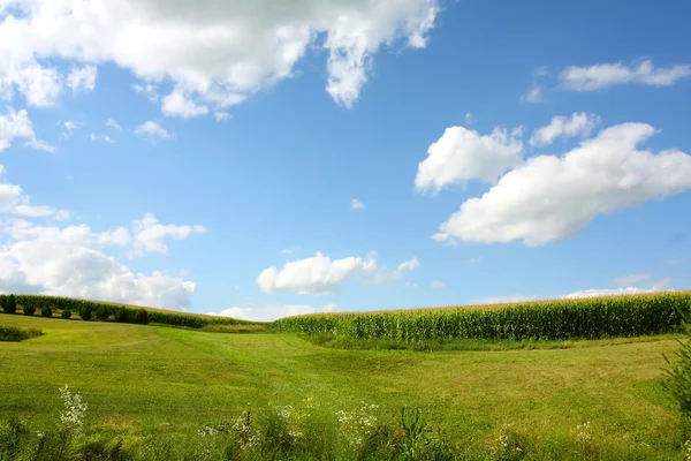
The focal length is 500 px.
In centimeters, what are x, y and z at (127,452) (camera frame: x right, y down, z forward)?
(-303, 308, 694)

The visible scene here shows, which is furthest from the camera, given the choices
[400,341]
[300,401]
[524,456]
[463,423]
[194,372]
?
[400,341]

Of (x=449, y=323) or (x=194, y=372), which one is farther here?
(x=449, y=323)

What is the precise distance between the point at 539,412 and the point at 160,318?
53.7 meters

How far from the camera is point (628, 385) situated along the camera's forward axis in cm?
1538

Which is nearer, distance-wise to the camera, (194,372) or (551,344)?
(194,372)

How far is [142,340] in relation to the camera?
28469mm

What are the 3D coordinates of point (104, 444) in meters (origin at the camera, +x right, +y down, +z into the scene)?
(-3.51, 3.10, 7.26)

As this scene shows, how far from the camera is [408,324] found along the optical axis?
1175 inches

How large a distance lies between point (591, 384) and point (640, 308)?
15.9m

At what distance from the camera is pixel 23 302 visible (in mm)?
52531

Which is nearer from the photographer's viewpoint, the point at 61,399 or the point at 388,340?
the point at 61,399

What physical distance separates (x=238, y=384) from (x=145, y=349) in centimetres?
905

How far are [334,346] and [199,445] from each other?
70.0 ft

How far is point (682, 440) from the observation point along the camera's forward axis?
33.0 ft

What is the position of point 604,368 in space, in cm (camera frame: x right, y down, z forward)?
(924, 492, 1786)

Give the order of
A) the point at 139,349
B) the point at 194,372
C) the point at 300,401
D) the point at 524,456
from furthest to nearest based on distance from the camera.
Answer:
1. the point at 139,349
2. the point at 194,372
3. the point at 300,401
4. the point at 524,456

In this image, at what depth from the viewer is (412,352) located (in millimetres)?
24594

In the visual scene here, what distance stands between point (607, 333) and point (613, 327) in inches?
20.5

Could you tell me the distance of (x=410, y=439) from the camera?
6.63m

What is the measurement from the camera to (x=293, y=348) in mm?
27719

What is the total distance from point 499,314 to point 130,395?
20903mm

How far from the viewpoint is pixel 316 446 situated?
301 inches
